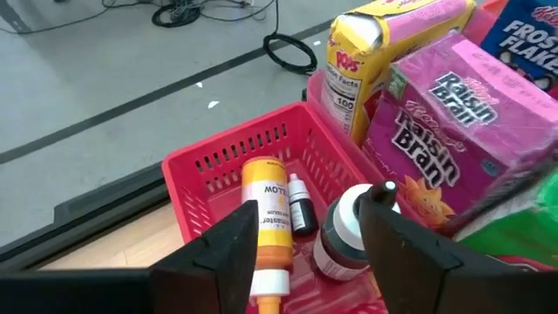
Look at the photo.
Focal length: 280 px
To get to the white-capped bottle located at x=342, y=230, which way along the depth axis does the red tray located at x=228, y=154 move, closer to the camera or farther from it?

Closer

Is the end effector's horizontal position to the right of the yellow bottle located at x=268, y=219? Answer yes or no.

Yes

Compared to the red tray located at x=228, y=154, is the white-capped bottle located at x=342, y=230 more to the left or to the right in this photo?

Right

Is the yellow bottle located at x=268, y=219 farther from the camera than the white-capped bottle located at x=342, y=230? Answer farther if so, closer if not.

Farther

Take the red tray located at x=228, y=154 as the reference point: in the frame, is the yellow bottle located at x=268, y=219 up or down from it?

Down

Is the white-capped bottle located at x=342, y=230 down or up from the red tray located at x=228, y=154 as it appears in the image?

Down

